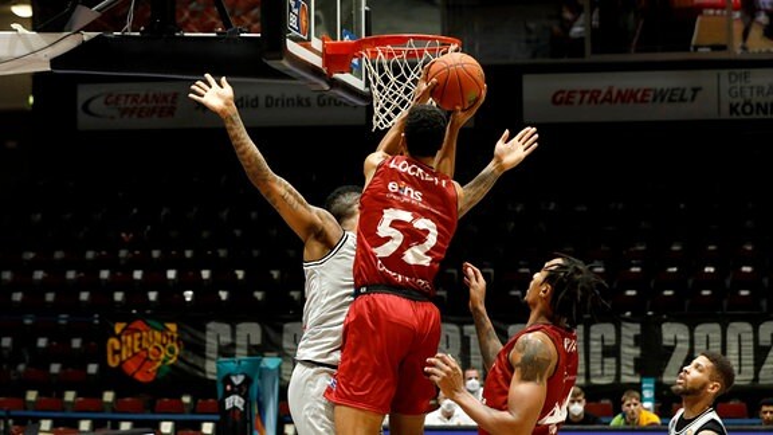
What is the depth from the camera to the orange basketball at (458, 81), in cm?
525.4
